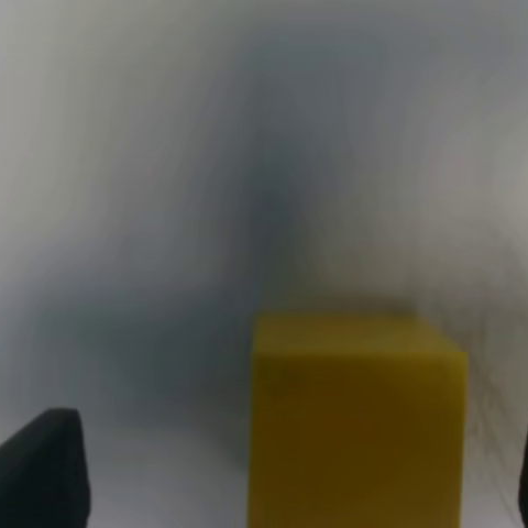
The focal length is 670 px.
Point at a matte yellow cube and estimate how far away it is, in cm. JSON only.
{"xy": [360, 395], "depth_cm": 12.2}
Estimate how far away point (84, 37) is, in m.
0.153
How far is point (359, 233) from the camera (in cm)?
16.1
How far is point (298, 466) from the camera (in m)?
0.123
